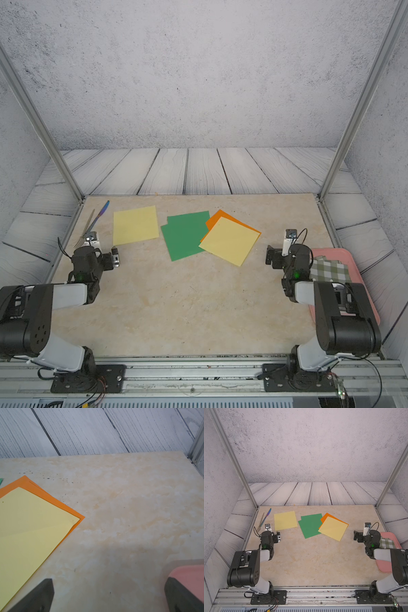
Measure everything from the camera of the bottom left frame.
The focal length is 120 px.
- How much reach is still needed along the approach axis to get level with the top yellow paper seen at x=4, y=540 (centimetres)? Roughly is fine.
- around 9 centimetres
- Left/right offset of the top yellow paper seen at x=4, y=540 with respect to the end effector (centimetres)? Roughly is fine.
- 18 centimetres to the left
